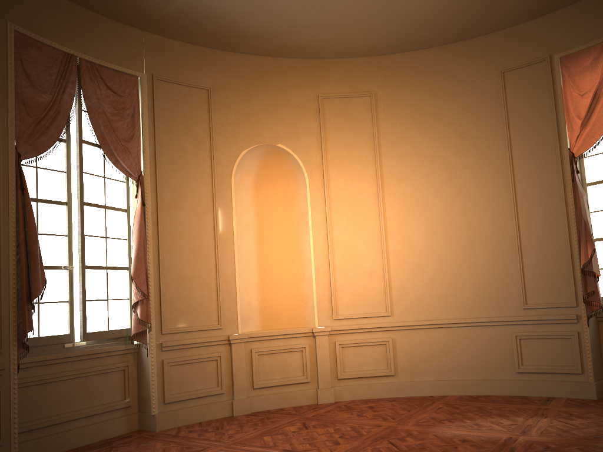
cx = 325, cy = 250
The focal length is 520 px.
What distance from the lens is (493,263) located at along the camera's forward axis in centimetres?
610

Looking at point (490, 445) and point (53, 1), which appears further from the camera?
point (53, 1)

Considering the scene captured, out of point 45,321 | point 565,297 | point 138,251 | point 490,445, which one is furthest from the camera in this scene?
point 565,297

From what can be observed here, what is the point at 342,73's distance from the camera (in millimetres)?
6640

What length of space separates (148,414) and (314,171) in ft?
10.9

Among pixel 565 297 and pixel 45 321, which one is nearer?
pixel 45 321

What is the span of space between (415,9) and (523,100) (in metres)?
1.62

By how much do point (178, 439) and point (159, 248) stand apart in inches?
76.5

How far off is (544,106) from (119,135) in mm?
4643

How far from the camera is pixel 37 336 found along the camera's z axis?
4683 millimetres

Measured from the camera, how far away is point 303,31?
234 inches

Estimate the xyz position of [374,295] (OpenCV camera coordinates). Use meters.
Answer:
(0.60, 0.55, 6.39)

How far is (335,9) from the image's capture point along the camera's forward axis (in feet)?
18.1

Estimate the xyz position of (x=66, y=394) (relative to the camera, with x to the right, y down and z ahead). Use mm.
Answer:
(-2405, 1341, 4842)

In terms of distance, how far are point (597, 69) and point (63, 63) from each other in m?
5.41

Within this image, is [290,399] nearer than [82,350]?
No

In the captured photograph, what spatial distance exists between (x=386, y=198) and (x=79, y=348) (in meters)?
3.80

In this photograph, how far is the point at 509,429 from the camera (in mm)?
4525

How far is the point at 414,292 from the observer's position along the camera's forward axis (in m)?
6.35

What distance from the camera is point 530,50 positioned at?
19.7 ft

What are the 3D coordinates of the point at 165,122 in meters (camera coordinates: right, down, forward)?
(-1.77, -1.41, 5.75)

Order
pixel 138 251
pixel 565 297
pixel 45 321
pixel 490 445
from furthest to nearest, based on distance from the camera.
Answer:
pixel 565 297
pixel 138 251
pixel 45 321
pixel 490 445

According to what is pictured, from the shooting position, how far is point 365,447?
4259 mm
